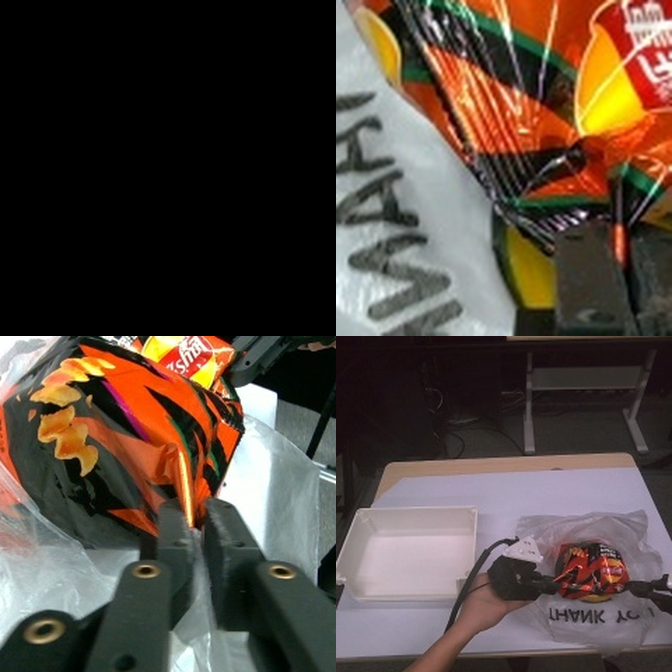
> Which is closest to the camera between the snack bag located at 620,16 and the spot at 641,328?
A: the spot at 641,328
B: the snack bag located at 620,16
A
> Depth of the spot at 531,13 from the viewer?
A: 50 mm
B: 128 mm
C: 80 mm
B
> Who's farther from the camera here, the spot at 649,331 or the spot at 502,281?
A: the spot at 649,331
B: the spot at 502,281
B
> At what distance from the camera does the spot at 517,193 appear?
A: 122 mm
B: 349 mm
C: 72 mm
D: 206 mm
A
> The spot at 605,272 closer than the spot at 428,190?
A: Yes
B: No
A
